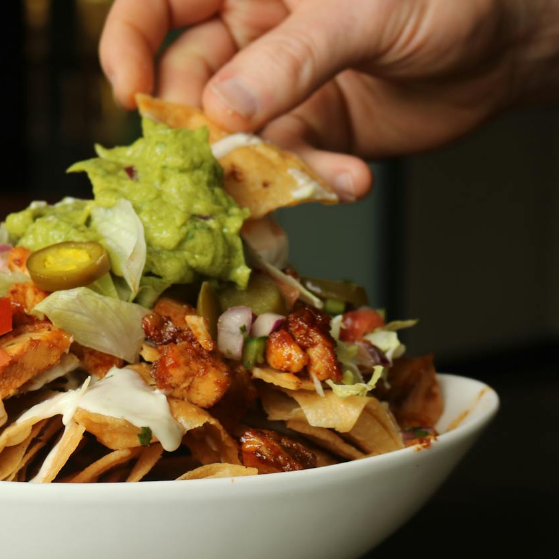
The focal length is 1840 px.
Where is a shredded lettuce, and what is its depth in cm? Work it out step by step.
Pixel: (96, 321)
Endpoints: (42, 299), (144, 339)
Size in the image = sqrt((144 - 42)**2 + (339 - 299)**2) = 110 px
True size ~ 3.4 cm
Distance = focal length * true size / size in the image = 1840 * 3.4 / 110 = 56.9 cm
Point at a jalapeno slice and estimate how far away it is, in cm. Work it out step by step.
Pixel: (68, 265)
Endpoints: (29, 271), (107, 259)
Size in the image = sqrt((107 - 29)**2 + (271 - 259)**2) = 79 px
True size ~ 2.5 cm
Distance = focal length * true size / size in the image = 1840 * 2.5 / 79 = 58.2 cm
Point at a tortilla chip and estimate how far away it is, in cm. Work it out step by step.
Pixel: (249, 163)
Endpoints: (137, 96), (336, 201)
Size in the image = sqrt((336 - 137)**2 + (201 - 96)**2) = 225 px
True size ~ 8.2 cm
Distance = focal length * true size / size in the image = 1840 * 8.2 / 225 = 67.1 cm
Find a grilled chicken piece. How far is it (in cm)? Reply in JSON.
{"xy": [20, 365], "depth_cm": 55.7}
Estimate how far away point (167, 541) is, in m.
0.500
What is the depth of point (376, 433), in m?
0.587
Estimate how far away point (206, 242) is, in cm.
60.6
